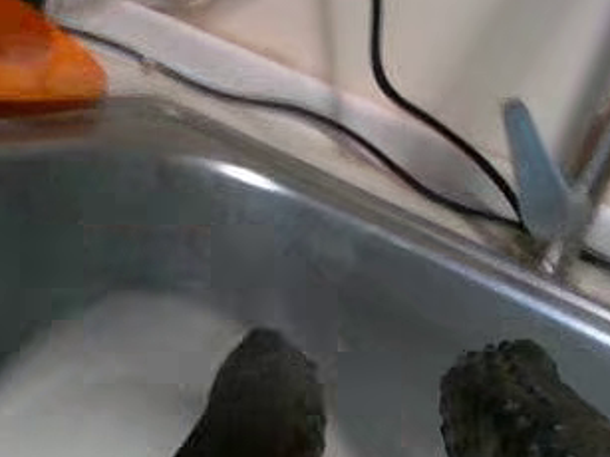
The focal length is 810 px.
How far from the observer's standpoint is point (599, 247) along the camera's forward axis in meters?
0.472

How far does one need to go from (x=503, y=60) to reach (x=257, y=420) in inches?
17.66

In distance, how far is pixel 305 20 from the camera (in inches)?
21.20

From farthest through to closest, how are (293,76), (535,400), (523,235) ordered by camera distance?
1. (293,76)
2. (523,235)
3. (535,400)

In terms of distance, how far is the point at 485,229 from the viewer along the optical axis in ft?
1.559

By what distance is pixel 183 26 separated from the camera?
0.569m

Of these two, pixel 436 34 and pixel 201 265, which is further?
pixel 436 34

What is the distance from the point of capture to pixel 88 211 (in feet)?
1.357

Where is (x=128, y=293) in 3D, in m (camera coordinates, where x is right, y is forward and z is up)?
(-0.097, 0.442, -0.036)

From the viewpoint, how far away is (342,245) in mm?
436

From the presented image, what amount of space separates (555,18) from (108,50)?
283mm

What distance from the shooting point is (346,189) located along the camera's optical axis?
458 mm

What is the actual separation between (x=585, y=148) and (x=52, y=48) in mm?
309

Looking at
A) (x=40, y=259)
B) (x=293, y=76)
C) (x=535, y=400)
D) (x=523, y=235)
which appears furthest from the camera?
(x=293, y=76)

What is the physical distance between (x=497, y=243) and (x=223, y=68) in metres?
0.222

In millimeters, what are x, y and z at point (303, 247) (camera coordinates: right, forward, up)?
(-1, 442, -11)

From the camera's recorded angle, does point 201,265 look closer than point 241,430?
No

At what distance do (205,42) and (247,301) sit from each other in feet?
0.659

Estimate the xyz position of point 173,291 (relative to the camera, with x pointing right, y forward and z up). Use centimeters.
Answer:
(-7.3, 44.8, -3.6)

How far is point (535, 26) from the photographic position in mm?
477

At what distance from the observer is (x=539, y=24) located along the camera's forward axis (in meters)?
0.476

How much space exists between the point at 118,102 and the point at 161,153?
52 mm

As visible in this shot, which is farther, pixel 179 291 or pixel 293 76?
pixel 293 76
